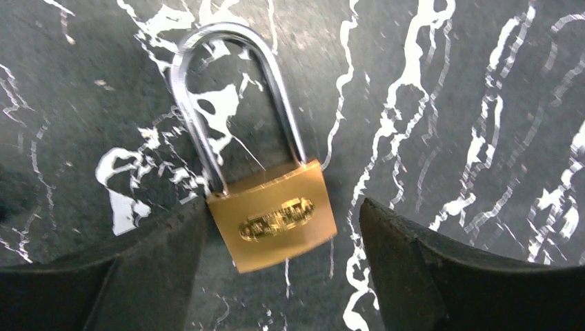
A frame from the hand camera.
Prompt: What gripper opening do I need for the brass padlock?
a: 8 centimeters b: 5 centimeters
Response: b: 5 centimeters

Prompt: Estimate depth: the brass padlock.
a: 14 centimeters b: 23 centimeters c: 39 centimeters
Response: a: 14 centimeters

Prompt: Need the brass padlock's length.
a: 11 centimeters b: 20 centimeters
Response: a: 11 centimeters

